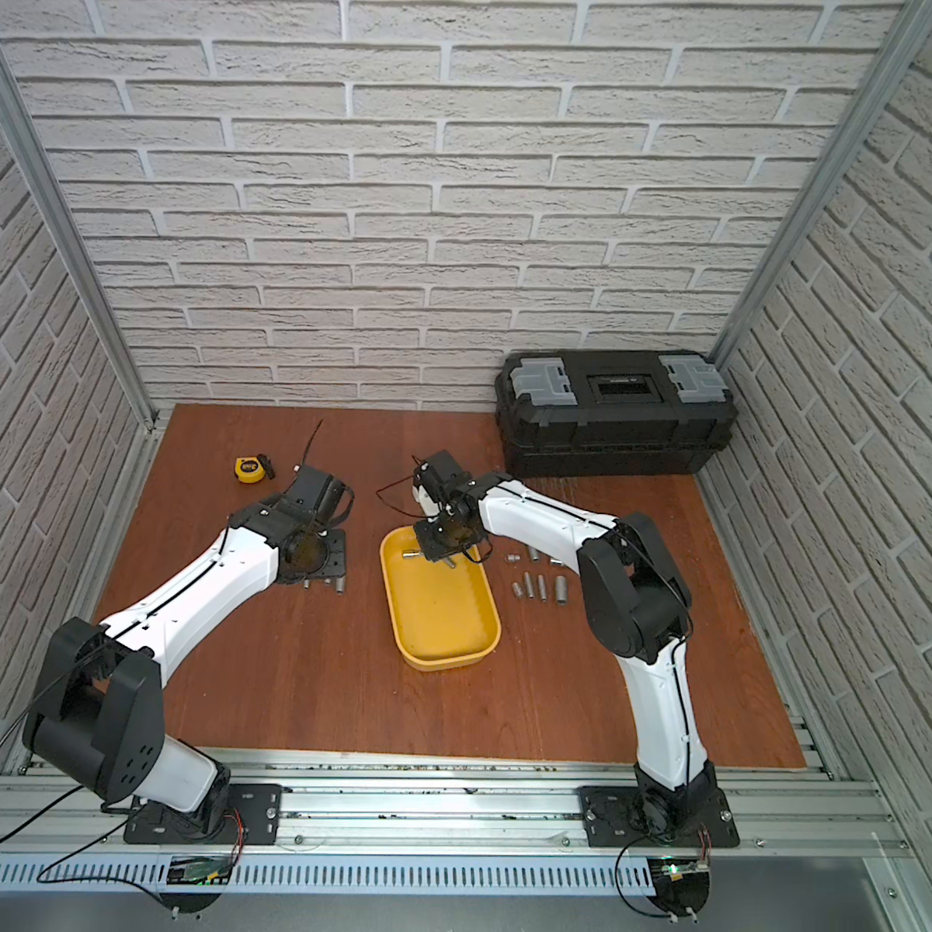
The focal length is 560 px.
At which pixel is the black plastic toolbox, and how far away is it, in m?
(559, 412), 1.007 m
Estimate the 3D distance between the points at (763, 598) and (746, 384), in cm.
39.7
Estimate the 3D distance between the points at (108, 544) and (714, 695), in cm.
108.3
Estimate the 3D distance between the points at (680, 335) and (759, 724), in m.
0.71
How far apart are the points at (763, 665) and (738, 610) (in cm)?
9.3
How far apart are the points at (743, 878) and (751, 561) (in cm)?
53.1
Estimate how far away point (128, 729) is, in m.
0.42
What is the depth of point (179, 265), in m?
1.00
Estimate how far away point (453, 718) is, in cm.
84.2
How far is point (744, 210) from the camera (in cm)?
91.9
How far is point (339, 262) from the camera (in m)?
0.99
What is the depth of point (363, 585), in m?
0.98
